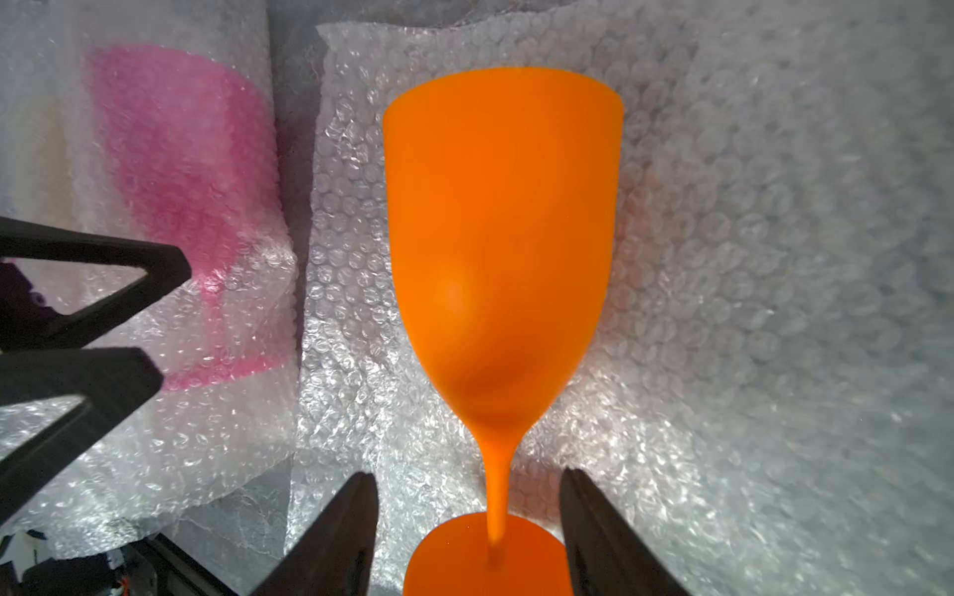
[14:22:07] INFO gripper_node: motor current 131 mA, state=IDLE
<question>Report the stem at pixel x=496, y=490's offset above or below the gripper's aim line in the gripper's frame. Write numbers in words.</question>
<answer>Fifteen millimetres down.</answer>
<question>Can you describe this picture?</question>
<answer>A wrist camera looks down at an orange goblet lying on bubble wrap, with a pink one wrapped up to its left and black gripper fingers at the edges.</answer>
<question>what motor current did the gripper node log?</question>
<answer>It logged 131 mA.</answer>
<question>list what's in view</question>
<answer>An orange goblet, a pink one wrapped in bubble wrap, a loose sheet of bubble wrap, and black gripper fingers.</answer>
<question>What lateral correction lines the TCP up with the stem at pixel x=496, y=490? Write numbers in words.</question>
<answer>Eight millimetres right.</answer>
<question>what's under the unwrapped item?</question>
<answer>bubble wrap on a grey surface</answer>
